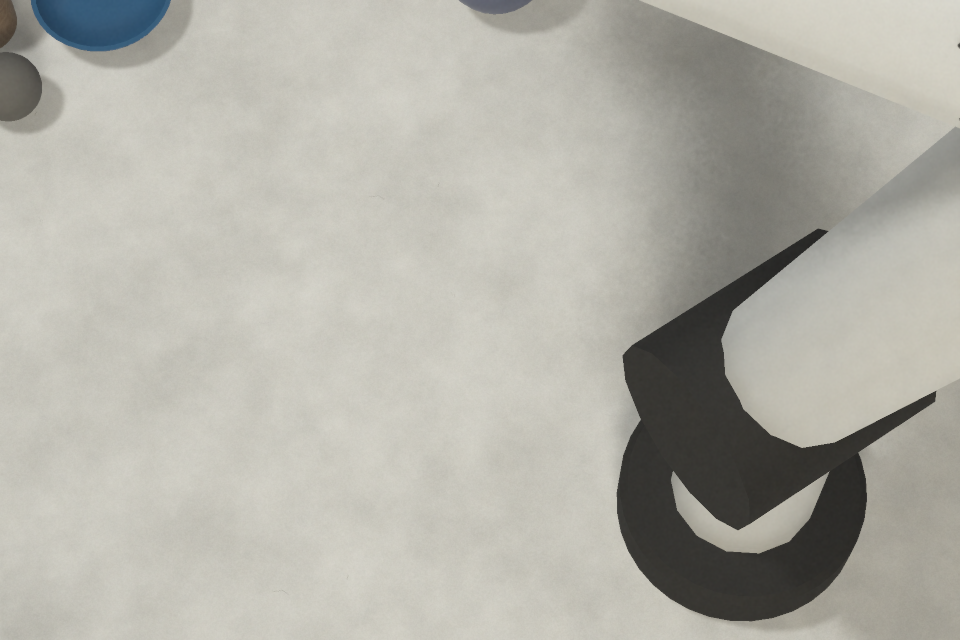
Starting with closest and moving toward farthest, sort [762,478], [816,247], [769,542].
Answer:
[816,247] → [762,478] → [769,542]

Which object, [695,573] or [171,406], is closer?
[695,573]

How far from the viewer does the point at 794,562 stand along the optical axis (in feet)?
3.781

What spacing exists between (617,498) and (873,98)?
29.7 centimetres

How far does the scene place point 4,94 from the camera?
1266 mm

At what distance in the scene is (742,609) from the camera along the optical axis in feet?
3.782

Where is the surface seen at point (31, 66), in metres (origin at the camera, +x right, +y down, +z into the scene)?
(-0.257, -0.145, 1.278)

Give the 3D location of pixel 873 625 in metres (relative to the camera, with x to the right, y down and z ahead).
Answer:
(0.207, 0.161, 1.175)

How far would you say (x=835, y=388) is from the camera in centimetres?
88.4

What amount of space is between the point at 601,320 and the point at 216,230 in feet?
0.739

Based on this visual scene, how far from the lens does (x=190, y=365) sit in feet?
4.052

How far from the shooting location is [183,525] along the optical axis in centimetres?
119.7

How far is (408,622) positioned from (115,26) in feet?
1.329

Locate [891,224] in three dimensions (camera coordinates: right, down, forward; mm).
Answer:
(142, -33, 767)

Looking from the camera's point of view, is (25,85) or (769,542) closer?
(769,542)

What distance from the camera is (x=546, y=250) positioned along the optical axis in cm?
126.5

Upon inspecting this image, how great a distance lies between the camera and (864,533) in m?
1.196

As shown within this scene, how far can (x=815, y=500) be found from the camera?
113.1cm

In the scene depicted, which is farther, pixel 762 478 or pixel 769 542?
pixel 769 542

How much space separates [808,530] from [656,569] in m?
0.082

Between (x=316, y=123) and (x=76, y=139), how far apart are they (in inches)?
5.49

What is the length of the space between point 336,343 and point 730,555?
0.252 m

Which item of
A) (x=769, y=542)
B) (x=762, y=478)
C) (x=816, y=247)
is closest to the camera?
(x=816, y=247)
